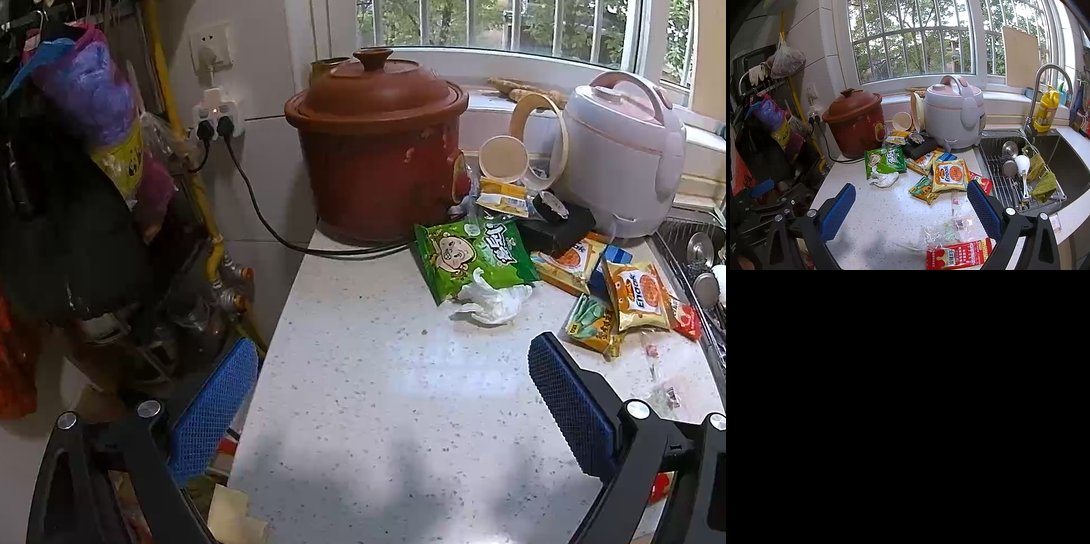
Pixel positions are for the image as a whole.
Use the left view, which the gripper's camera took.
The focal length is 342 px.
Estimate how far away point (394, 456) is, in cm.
24.9
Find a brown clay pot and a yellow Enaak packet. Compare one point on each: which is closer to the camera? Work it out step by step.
Brown clay pot: at (379, 145), depth ~ 35.5 cm
Yellow Enaak packet: at (639, 295), depth ~ 31.5 cm
Comparison: 31.5 < 35.5
Closer: yellow Enaak packet
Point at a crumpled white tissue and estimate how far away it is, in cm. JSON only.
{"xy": [489, 300], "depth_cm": 34.6}
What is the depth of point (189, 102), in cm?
54.1
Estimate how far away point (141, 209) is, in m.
0.42
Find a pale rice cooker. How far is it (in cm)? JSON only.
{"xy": [623, 162], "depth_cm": 35.1}
